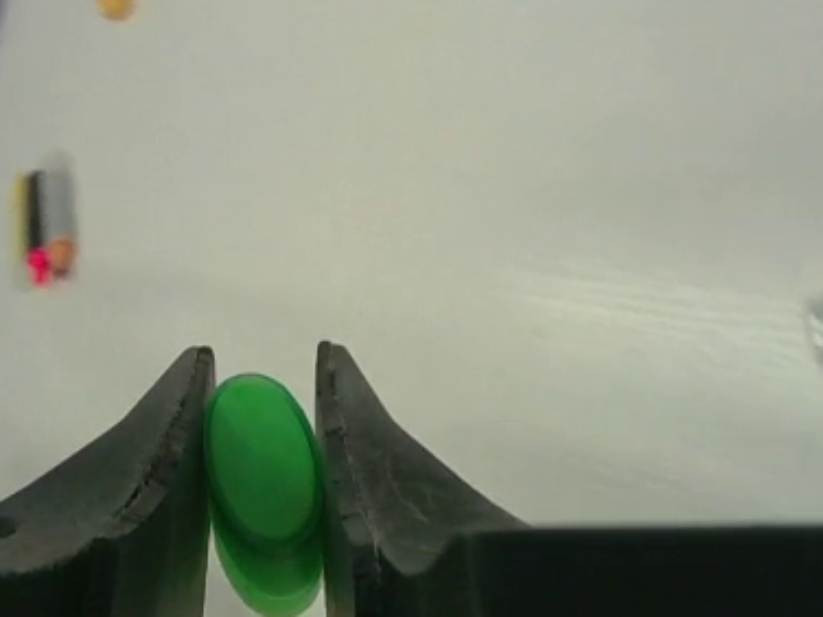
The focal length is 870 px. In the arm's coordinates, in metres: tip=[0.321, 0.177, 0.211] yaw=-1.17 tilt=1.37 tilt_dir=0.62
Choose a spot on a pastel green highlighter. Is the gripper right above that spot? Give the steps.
Pastel green highlighter: at (259, 440)
Spot straight below the gripper: (724, 472)
Gap right in the image: about 0.014 m, ignoring height (the point only appears left of the landing spot because of the viewpoint)
Gap up in the image: about -0.016 m, ignoring height (the point only appears above the landing spot because of the viewpoint)
Image right, in the arm's axes = (cos(yaw), sin(yaw)) = (cos(-1.17), sin(-1.17)) = (0.390, -0.921)
Image up, in the arm's axes = (-sin(yaw), cos(yaw)) = (0.921, 0.390)
Move = gap right * image right + gap up * image up = 0.014 * (0.390, -0.921) + (-0.016) * (0.921, 0.390) = (-0.009, -0.019) m
Goal = tip + move = (0.321, 0.177) + (-0.009, -0.019) = (0.312, 0.158) m
Length of the move = sqrt((-0.009)^2 + (-0.019)^2) = 0.021 m
Lined up (within 0.02 m)? 0.021 >= 0.02, so no
